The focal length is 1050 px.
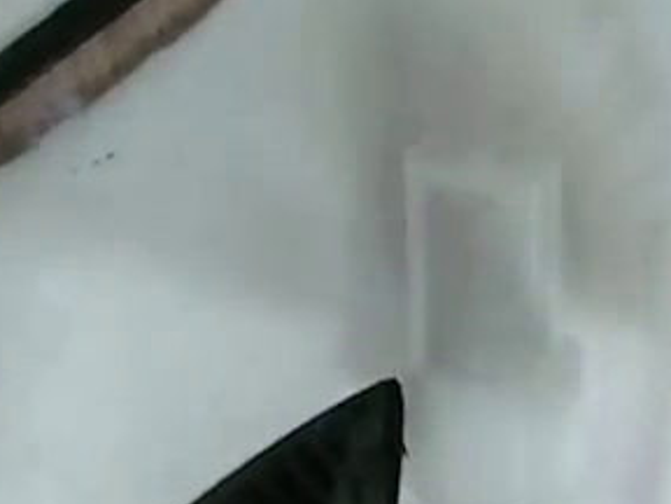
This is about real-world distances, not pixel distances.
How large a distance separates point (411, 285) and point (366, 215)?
1.1 centimetres

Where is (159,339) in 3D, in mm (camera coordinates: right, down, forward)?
(-24, 12, 149)

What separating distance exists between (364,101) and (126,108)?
0.03 m

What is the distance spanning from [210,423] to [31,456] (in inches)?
1.06

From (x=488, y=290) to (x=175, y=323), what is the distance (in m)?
0.04

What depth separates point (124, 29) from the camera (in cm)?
13.6

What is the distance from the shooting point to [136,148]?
0.463ft

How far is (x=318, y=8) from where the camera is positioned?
0.431 feet

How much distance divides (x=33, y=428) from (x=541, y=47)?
0.09m

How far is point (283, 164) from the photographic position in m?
0.14

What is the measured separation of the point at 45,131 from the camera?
0.14 meters

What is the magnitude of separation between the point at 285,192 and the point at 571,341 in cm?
4.3

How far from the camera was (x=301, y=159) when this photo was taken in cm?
13.8

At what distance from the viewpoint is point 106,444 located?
0.15m

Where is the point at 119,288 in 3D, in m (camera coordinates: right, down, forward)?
(-0.029, 0.005, 0.148)

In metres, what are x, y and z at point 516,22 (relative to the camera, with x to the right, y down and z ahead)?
(0.022, -0.028, 0.128)

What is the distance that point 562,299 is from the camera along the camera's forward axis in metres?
0.14

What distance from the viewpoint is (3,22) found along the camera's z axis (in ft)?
0.42
